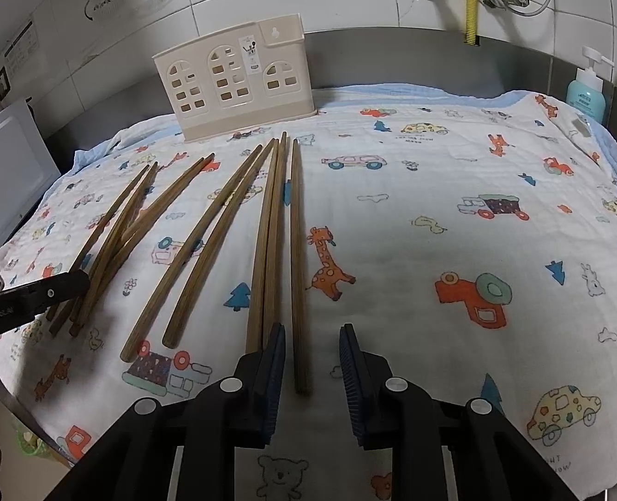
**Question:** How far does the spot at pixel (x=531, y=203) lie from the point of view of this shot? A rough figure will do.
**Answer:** roughly 7 inches

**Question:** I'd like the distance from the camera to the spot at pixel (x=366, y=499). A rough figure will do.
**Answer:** roughly 3 inches

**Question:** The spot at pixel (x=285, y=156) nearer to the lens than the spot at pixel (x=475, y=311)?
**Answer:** no

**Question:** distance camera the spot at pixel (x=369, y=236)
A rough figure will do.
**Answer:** roughly 7 inches

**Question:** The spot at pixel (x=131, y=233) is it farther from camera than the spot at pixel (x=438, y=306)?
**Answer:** yes

